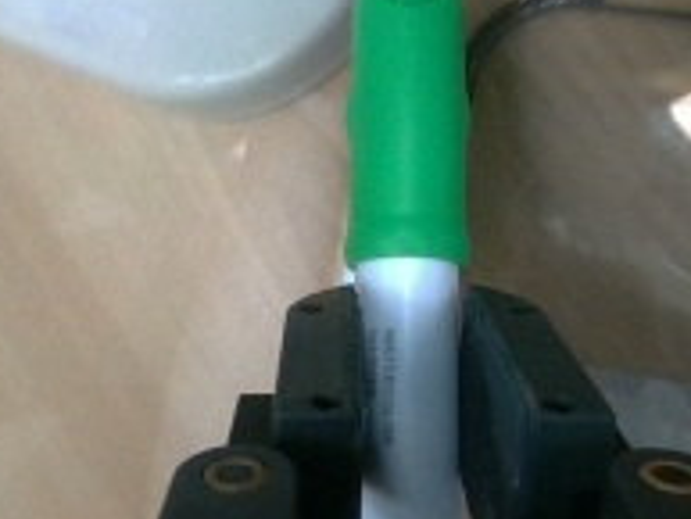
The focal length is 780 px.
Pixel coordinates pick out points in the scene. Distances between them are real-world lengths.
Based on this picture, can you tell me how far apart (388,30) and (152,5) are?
7.0 centimetres

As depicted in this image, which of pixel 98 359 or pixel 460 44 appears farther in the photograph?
pixel 98 359

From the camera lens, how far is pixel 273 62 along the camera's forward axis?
0.15m

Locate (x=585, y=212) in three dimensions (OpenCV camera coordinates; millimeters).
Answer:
(41, -8, 136)

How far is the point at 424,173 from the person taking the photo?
10.0 cm

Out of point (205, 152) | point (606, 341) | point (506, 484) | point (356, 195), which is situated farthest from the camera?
point (205, 152)

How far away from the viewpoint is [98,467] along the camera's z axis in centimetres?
16.4

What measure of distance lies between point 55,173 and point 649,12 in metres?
0.12

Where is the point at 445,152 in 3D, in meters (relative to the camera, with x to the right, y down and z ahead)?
(0.013, -0.014, 0.101)

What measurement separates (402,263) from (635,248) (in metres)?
0.06

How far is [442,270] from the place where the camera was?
0.10m

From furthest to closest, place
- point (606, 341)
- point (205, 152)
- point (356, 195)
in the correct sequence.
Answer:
point (205, 152) → point (606, 341) → point (356, 195)

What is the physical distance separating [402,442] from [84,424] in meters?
0.10

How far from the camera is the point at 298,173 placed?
0.503 feet

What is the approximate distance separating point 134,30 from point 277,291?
5.9 cm

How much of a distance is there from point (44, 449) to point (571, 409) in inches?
5.17

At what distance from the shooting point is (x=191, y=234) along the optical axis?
0.16m

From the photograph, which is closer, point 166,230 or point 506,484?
point 506,484

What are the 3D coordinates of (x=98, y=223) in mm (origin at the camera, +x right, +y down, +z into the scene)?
(-53, -7, 166)

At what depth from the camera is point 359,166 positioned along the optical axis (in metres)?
0.10

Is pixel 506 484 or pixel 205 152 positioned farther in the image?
pixel 205 152

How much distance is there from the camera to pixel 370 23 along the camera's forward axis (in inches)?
4.23

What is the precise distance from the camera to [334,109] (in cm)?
15.2
